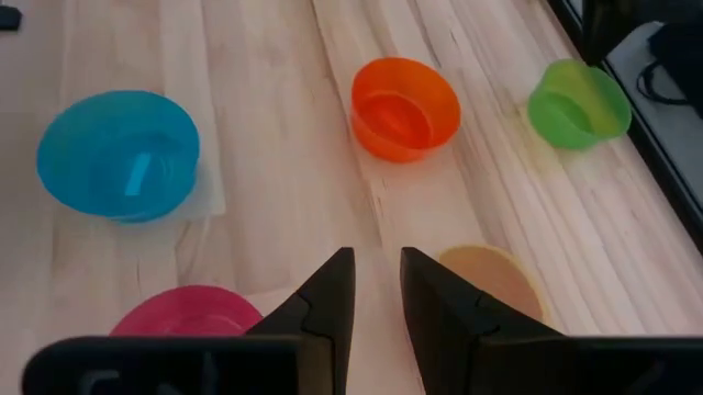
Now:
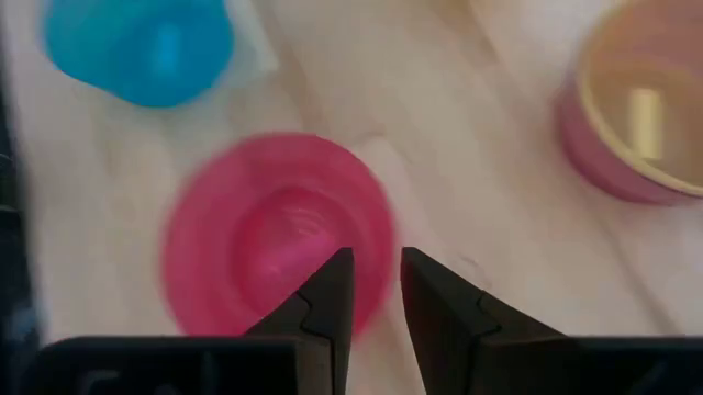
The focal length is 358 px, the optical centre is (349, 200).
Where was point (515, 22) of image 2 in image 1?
[400, 224]
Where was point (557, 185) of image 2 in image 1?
[398, 351]
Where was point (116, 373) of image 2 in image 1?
on the gripper
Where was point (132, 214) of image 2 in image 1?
[68, 309]
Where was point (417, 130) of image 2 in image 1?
hidden
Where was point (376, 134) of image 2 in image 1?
[286, 285]
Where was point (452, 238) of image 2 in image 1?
hidden
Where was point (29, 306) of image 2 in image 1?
out of view
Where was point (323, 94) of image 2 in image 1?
[255, 243]
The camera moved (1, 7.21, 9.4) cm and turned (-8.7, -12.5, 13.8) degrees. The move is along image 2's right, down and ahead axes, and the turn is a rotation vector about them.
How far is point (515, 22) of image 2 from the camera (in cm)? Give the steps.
In image 1: (400, 224)
Lens distortion: small
With the camera's turn undone = (400, 224) rotated by (8.7, 12.5, -13.8) degrees = (481, 146)
Disparity in y = 146 - 22 = 124 px
Pixels from centre = 146 - 200 = -54 px
Depth = (focal length * move down - pixels from centre * move ahead) / disparity = (358 * 7.21 - (-54) * 9.4) / 124 = (2581.18 - (-507.6)) / 124 = 3088.78 / 124 = 24.9 cm
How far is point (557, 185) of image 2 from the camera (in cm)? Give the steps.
In image 1: (398, 351)
Lens distortion: small
With the camera's turn undone = (398, 351) rotated by (8.7, 12.5, -13.8) degrees = (506, 273)
Disparity in y = 273 - 185 = 88 px
Pixels from centre = 273 - 200 = 73 px
Depth = (focal length * move down - pixels from centre * move ahead) / disparity = (358 * 7.21 - 73 * 9.4) / 88 = (2581.18 - 686.2) / 88 = 1894.98 / 88 = 21.5 cm
